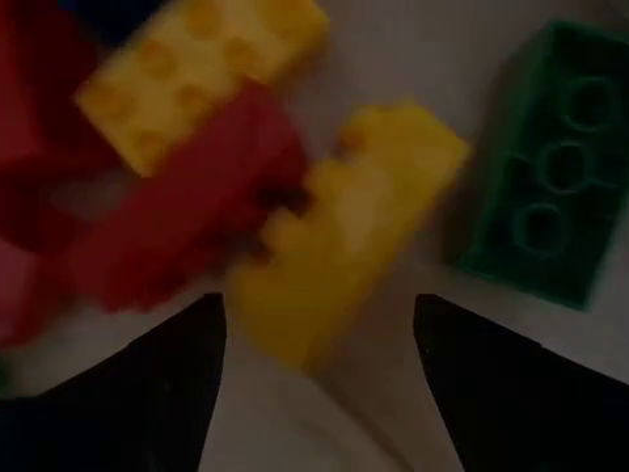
- Distance between the yellow brick located at (342, 224) and the point at (223, 449) please
[a] 36.3 centimetres
[b] 4.2 centimetres
[c] 17.7 centimetres
[d] 8.6 centimetres
- [d]
- The red brick located at (184, 224) further away than the point at (223, 449)?
[a] No
[b] Yes
- [a]
- Estimate the real-world distance between the green brick located at (557, 165) and the red brick located at (184, 224).
[a] 17.1 centimetres
[b] 30.4 centimetres
[c] 9.6 centimetres
[d] 5.4 centimetres
- [c]
- Where along the depth axis is the green brick located at (557, 165), counting from the camera?
[a] 11.2 centimetres
[b] 4.3 centimetres
[c] 6.9 centimetres
- [a]
- Measure the straight-line distance from the point at (539, 100) to the point at (361, 317).
[a] 0.7 centimetres
[b] 1.6 centimetres
[c] 7.7 centimetres
[d] 3.5 centimetres
- [c]
- How far off is the point at (361, 317) from whoever took this picture?
[a] 13.3 centimetres
[b] 4.5 centimetres
[c] 9.3 centimetres
[d] 6.5 centimetres
- [a]
